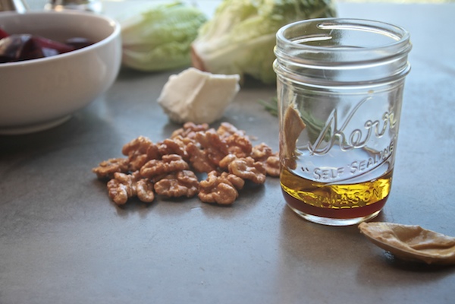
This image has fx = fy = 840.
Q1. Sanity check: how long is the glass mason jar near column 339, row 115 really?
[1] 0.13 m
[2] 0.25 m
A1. [1] 0.13 m

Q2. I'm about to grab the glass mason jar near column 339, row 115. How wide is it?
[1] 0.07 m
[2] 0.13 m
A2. [1] 0.07 m

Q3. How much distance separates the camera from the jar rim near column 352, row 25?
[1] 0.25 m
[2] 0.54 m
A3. [2] 0.54 m

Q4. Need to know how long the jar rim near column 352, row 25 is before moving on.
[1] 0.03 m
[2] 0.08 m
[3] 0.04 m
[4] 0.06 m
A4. [2] 0.08 m

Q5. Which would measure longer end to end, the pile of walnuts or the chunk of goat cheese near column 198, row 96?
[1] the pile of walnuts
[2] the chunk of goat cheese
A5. [1] the pile of walnuts

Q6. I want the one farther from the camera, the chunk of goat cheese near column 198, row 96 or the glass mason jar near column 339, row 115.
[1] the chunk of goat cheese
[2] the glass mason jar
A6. [1] the chunk of goat cheese

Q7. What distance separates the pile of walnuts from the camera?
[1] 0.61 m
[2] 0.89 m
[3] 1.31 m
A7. [1] 0.61 m

